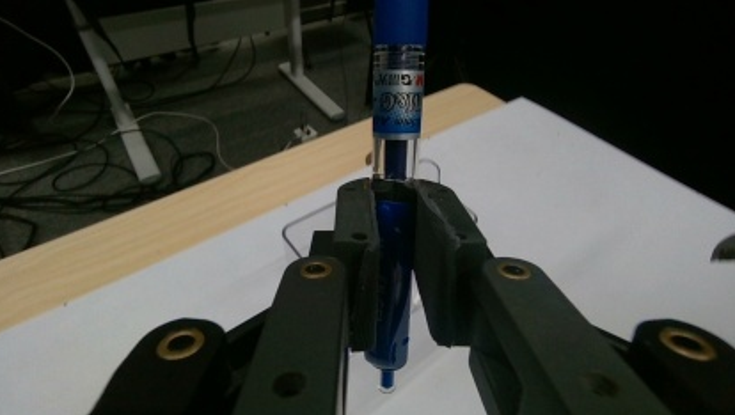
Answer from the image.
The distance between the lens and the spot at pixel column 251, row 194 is 433 mm.
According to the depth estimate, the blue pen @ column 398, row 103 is 111 mm from the camera.
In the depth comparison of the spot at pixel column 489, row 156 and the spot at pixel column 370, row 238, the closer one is the spot at pixel column 370, row 238.
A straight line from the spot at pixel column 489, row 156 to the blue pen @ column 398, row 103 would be 383 mm long.
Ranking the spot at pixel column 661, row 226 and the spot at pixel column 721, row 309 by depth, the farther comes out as the spot at pixel column 661, row 226.
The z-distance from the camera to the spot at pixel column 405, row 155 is 117 mm.
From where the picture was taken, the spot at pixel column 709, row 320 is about 329 mm away.
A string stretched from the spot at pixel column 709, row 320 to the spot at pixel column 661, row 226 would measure 109 mm.
